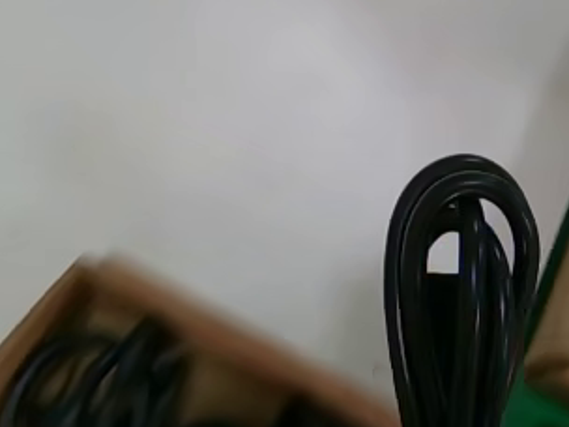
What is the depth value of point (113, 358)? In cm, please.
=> 29.0 cm
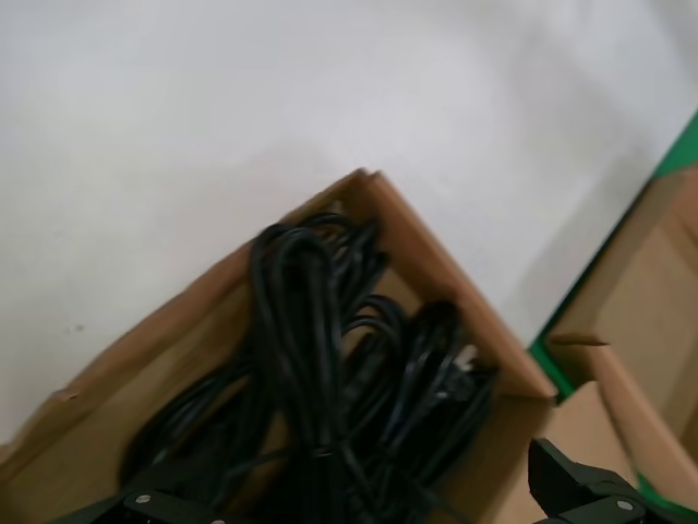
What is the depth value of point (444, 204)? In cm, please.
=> 32.4 cm
